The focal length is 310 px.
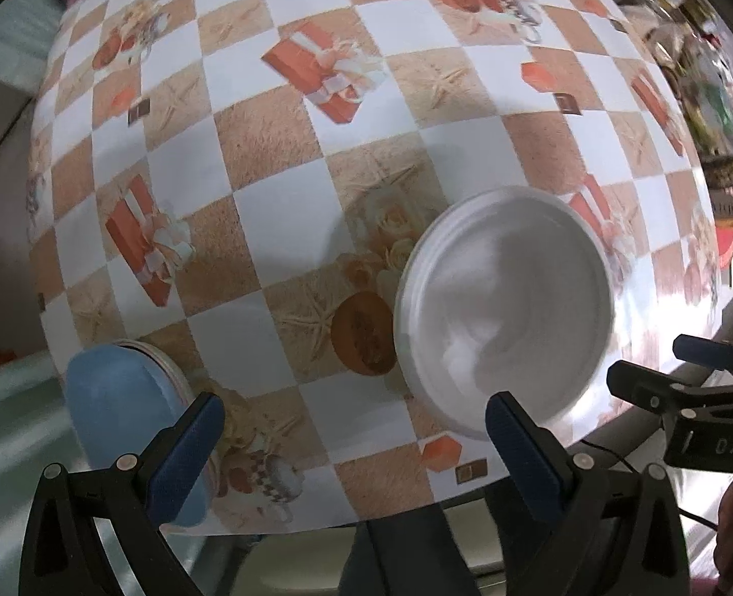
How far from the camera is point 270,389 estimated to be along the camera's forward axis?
0.655 feet

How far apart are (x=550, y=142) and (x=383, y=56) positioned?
0.139 m

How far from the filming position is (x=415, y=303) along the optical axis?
0.142 metres

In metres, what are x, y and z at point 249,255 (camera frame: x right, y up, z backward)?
(-0.075, 0.028, -0.190)

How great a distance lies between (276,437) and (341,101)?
241 mm

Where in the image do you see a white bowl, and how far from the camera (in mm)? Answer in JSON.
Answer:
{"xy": [507, 310], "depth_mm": 190}

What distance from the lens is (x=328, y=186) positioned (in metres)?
0.187

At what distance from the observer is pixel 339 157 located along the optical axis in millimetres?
185

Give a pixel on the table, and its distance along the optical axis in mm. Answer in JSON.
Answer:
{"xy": [281, 214], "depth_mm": 188}

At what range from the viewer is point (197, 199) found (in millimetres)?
185

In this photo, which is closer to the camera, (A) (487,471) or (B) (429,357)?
(B) (429,357)

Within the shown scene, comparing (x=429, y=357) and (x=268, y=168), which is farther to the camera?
(x=268, y=168)

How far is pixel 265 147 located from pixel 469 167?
0.135 m

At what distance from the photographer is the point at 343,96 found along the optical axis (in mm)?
180

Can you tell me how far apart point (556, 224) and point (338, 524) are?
27.0 cm

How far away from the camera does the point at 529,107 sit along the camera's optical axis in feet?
0.596

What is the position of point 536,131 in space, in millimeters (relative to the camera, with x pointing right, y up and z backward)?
(128, 125, -184)

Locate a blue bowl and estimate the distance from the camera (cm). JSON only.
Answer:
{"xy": [119, 407], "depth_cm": 18.6}

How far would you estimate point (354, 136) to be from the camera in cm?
18.4

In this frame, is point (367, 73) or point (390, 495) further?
point (390, 495)
